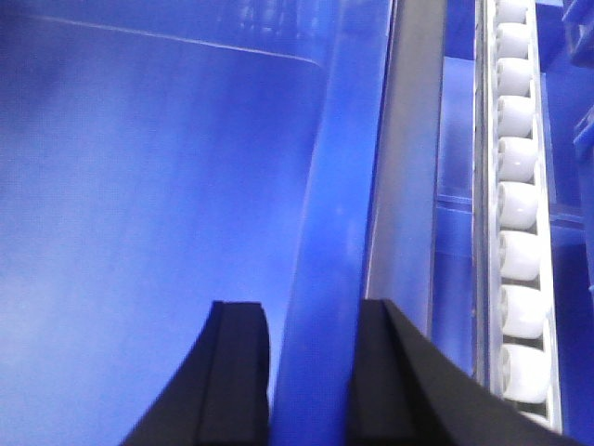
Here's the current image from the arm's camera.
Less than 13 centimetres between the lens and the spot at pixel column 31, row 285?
nope
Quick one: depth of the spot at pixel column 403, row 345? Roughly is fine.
around 9 centimetres
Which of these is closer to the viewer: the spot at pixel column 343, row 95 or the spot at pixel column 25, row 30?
the spot at pixel column 343, row 95
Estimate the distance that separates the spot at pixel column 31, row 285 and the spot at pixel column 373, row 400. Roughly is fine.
around 24 centimetres
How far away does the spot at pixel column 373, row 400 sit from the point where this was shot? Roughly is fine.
around 8 centimetres
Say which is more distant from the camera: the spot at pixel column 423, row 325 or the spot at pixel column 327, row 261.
the spot at pixel column 423, row 325
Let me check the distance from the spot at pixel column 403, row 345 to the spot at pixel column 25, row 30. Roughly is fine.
around 35 centimetres
